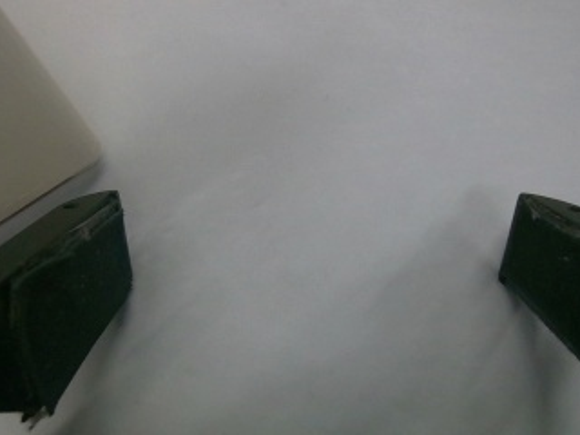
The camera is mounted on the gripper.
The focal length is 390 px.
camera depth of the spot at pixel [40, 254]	2.5 inches.
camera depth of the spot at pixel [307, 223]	4.0 inches.
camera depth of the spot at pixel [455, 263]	3.9 inches.
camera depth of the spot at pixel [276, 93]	4.7 inches.
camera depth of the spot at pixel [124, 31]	5.0 inches.
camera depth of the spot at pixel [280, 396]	3.4 inches.
